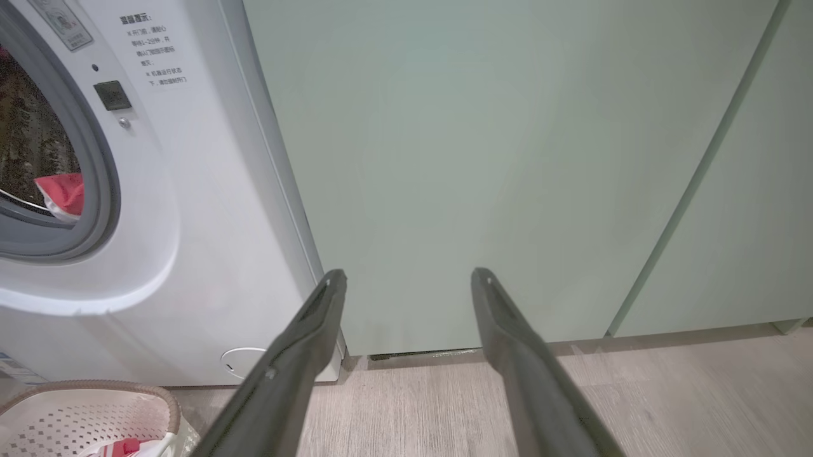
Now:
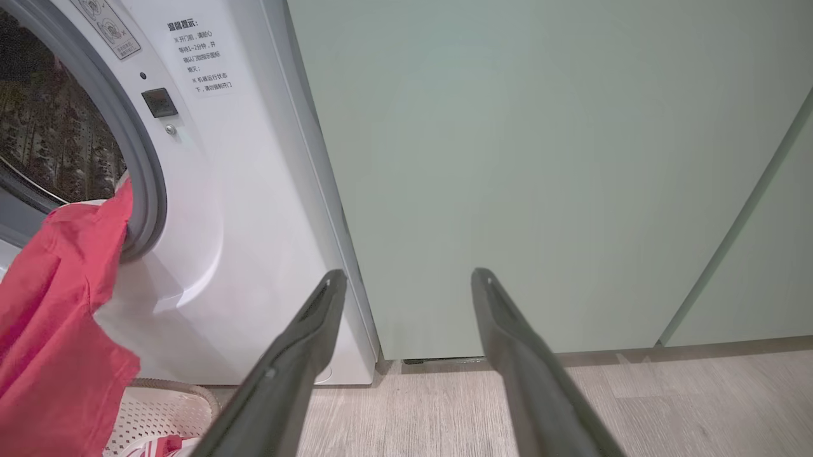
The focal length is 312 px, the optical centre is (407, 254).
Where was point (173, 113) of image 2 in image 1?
[126, 106]
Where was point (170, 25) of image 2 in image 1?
[123, 19]
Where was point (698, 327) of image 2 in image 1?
[642, 319]
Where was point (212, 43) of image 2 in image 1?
[166, 38]
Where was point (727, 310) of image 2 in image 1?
[667, 303]
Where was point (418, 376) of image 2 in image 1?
[384, 372]
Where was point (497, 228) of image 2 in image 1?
[455, 226]
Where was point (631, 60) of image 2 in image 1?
[573, 71]
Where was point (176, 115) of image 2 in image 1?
[130, 108]
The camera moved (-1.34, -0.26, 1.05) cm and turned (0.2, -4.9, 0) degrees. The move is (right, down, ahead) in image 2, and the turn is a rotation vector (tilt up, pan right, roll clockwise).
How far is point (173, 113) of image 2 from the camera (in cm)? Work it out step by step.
Match in image 1: (126, 106)
Lens distortion: too large to triangulate
Depth ≈ 26.7 cm
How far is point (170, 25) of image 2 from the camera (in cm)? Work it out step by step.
Match in image 1: (123, 19)
Lens distortion: too large to triangulate
Depth ≈ 21.0 cm
